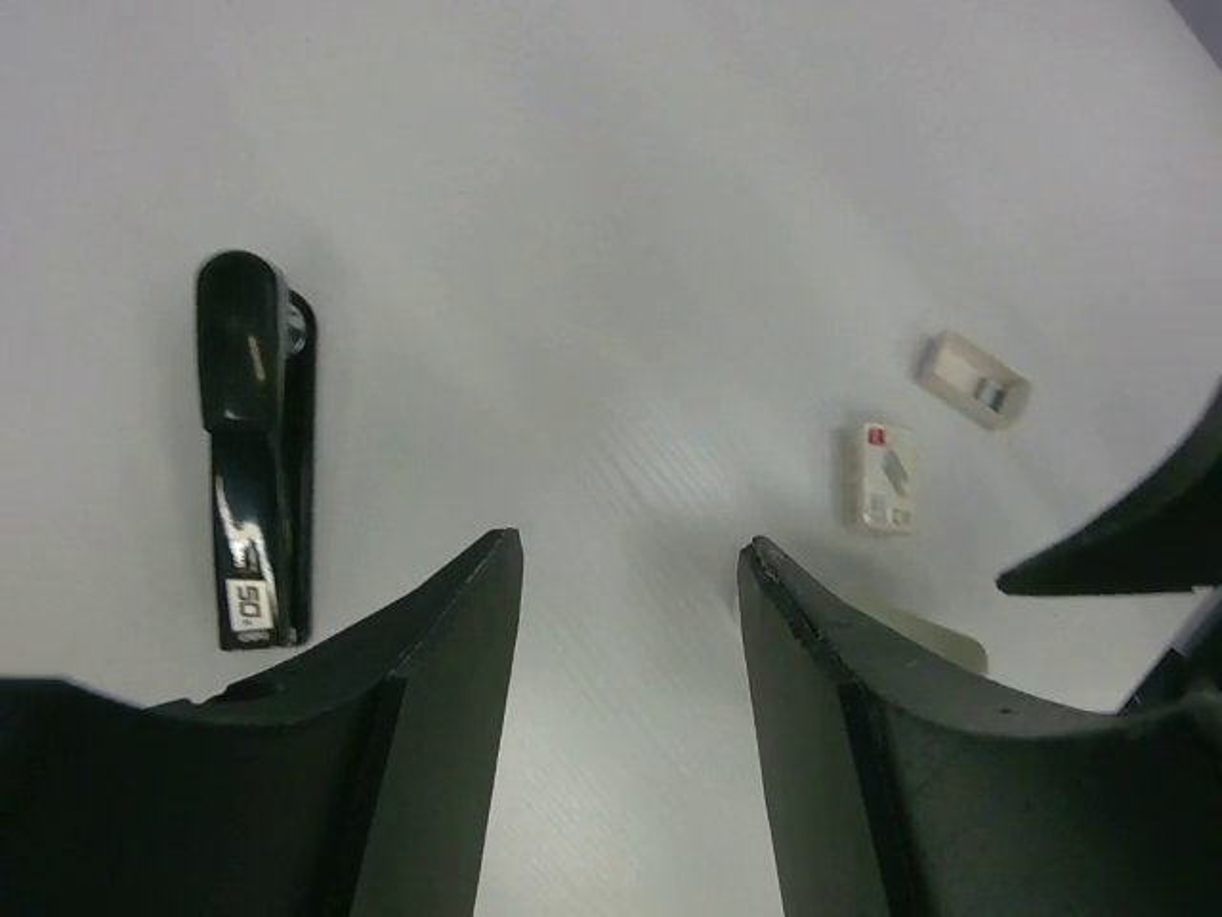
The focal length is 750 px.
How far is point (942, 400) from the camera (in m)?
0.400
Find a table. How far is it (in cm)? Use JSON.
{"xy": [573, 172], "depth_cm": 37.0}
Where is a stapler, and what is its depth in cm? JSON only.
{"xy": [252, 459], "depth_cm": 26.3}
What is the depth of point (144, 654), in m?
0.291
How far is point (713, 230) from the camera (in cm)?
38.4
